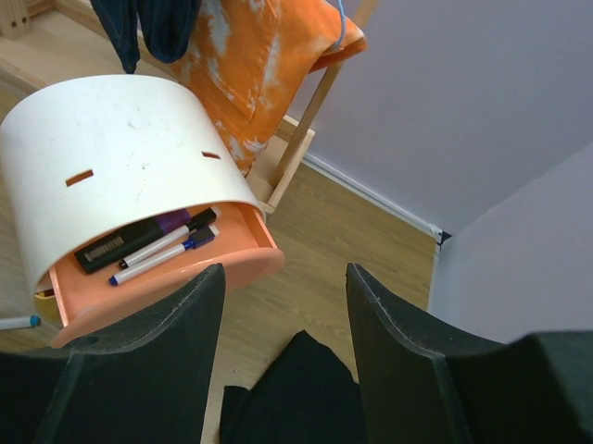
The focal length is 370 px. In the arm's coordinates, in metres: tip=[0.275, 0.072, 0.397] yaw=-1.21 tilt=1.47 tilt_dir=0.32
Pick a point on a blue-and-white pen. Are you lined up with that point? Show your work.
Blue-and-white pen: pixel (202, 236)
Going straight down, the gripper lands at: (181, 401)
Offset right in the picture ≈ -0.019 m, ignoring height (the point only appears right of the landing spot because of the viewpoint)
Offset up in the picture ≈ 0.125 m
Picture right, in the arm's axes = (cos(yaw), sin(yaw)) = (cos(-1.21), sin(-1.21)) = (0.353, -0.936)
Picture up, in the arm's axes = (-sin(yaw), cos(yaw)) = (0.936, 0.353)
Move = offset right × picture right + offset up × picture up = -0.019 × (0.353, -0.936) + 0.125 × (0.936, 0.353) = (0.110, 0.062) m
Goal = tip + move = (0.275, 0.072) + (0.110, 0.062) = (0.385, 0.134) m
Length of the move = √(0.110² + 0.062²) = 0.126 m
Lined up (within 0.02 m)? 0.126 ≥ 0.02, so no
